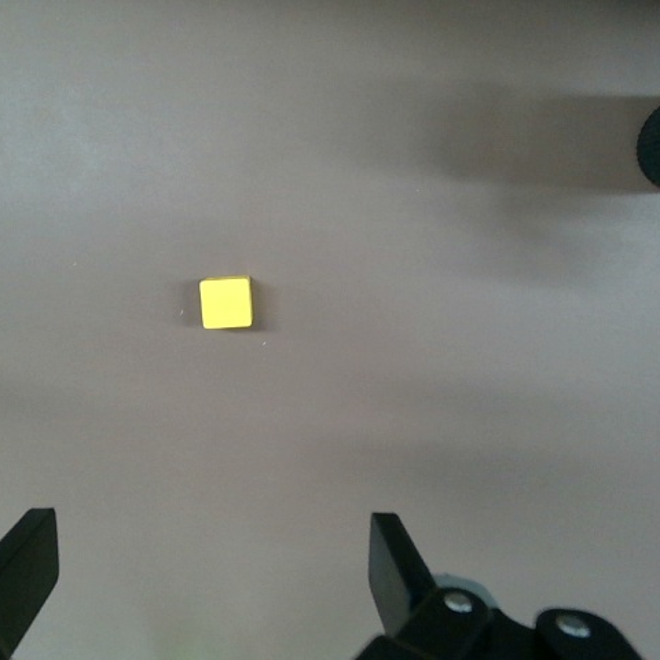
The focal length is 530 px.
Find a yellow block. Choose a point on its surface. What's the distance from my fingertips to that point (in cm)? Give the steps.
Where the fingertips would meet: at (218, 525), depth: about 16.4 cm
Yellow block: at (227, 303), depth: about 54.3 cm
Forward = object depth - fingertip depth = 54.3 - 16.4 = 37.9 cm
Right of the fingertips: about -1.6 cm
Down from the fingertips: about -8.9 cm
Distance = sqrt(forward^2 + right^2 + down^2) = sqrt(37.9^2 + (-1.6)^2 + (-8.9)^2) = 39.0 cm
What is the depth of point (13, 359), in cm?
61.5
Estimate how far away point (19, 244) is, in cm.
59.1
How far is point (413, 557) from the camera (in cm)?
12.0
